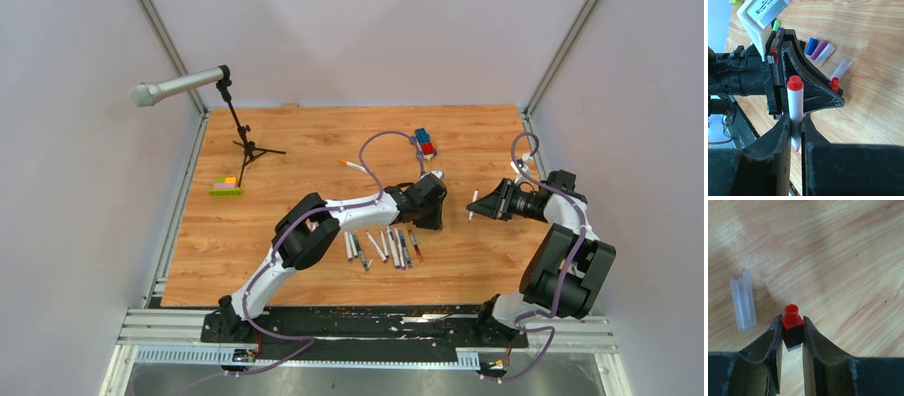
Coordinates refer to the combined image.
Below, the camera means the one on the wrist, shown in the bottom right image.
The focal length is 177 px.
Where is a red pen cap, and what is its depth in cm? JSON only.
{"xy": [792, 327], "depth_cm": 12.0}
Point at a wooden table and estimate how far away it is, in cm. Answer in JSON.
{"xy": [863, 261], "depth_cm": 18.0}
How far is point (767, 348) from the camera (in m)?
0.08
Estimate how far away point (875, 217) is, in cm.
17.0
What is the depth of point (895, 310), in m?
0.23
